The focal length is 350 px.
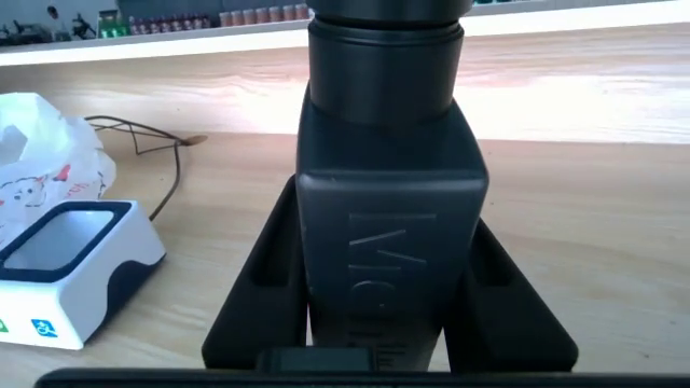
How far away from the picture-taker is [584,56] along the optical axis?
0.400 meters

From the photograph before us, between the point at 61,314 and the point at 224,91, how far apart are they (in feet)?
1.508

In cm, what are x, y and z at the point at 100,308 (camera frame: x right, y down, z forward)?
(-18.4, 8.6, 26.7)

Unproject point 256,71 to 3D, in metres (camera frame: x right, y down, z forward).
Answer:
(-0.142, -0.201, 0.572)

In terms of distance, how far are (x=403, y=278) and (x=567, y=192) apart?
15.73 inches

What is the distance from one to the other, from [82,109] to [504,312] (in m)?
0.931

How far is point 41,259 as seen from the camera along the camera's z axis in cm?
26.6

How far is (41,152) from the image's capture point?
1.327 feet

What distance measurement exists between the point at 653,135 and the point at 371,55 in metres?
0.510

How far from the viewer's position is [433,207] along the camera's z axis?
0.066m

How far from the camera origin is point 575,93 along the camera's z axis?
1.389 feet

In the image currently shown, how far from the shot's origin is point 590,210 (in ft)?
1.200

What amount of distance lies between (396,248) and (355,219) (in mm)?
11

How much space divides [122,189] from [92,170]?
0.058 meters

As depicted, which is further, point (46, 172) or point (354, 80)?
point (46, 172)

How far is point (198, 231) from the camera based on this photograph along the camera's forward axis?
15.54 inches

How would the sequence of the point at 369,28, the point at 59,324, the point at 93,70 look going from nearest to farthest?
1. the point at 369,28
2. the point at 59,324
3. the point at 93,70

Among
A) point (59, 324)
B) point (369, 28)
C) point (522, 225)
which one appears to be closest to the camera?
point (369, 28)

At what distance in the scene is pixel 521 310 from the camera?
0.073 metres

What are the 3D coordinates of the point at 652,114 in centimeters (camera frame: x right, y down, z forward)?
(36.0, -9.4, 40.8)

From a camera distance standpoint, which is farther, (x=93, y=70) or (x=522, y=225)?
(x=93, y=70)

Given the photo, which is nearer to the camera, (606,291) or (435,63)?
(435,63)

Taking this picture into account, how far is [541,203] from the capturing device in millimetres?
385
